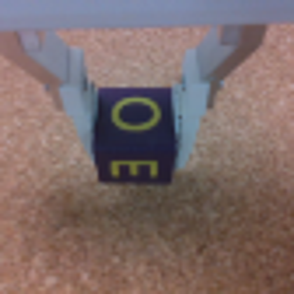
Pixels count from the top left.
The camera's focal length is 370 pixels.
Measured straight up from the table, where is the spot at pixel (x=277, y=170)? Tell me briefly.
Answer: Its height is 0.0 cm.
